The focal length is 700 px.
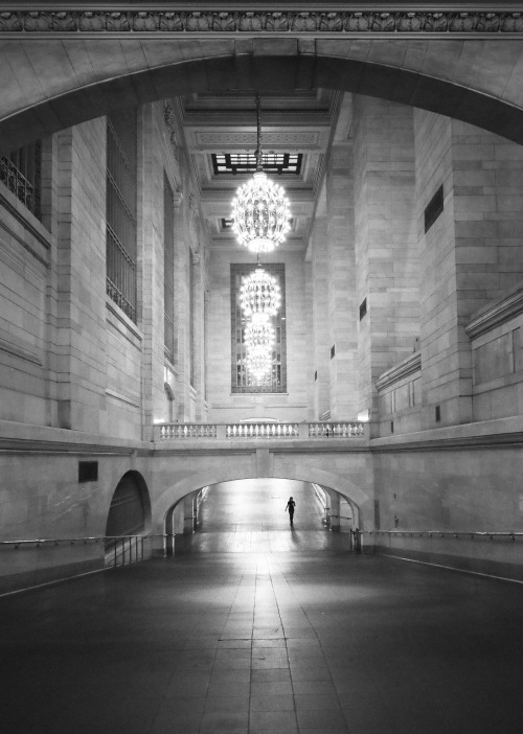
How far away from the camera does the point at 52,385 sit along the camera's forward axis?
1243 cm

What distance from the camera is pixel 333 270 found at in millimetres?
28203

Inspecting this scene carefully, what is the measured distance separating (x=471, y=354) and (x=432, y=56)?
684 cm

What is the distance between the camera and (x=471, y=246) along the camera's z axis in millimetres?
13156

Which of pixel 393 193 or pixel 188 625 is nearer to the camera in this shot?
pixel 188 625

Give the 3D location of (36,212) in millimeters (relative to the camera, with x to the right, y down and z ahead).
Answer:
(-3996, -2735, 12406)

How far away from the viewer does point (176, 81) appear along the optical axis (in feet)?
24.0

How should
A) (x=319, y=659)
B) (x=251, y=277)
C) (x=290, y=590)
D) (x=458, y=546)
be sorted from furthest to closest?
(x=251, y=277)
(x=458, y=546)
(x=290, y=590)
(x=319, y=659)

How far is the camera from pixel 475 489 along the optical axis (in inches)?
473

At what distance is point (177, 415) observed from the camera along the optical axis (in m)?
28.2

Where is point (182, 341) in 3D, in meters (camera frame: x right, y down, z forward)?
(-3.26, -1.06, 28.89)

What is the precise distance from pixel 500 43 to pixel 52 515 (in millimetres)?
9519

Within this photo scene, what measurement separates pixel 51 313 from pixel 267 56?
700 centimetres

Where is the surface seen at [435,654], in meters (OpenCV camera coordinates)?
(1.45, 2.38, 5.81)

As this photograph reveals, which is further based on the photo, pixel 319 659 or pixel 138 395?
pixel 138 395

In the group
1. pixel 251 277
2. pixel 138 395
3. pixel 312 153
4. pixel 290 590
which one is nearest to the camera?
pixel 290 590

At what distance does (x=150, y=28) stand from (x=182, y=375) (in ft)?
73.0

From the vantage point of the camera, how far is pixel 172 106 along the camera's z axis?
84.5 ft

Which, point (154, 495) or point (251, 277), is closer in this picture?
point (154, 495)

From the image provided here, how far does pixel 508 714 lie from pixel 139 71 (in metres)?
6.41

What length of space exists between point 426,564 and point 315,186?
82.9 ft

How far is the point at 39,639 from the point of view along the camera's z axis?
6.59 meters

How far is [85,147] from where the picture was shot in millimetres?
14234
